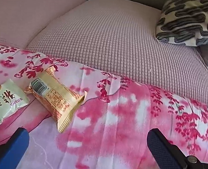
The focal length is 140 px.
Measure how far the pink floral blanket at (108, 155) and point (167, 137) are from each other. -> Roughly 10.0 centimetres.
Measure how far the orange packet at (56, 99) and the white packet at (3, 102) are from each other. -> Roughly 9.2 centimetres.
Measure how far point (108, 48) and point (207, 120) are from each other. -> Roughly 27.0 centimetres.
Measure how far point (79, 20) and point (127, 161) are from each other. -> Roughly 39.4 centimetres.
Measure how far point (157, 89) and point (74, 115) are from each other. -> Roughly 16.8 centimetres.
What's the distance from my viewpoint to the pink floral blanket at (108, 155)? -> It's roughly 17.6 centimetres from the lens.
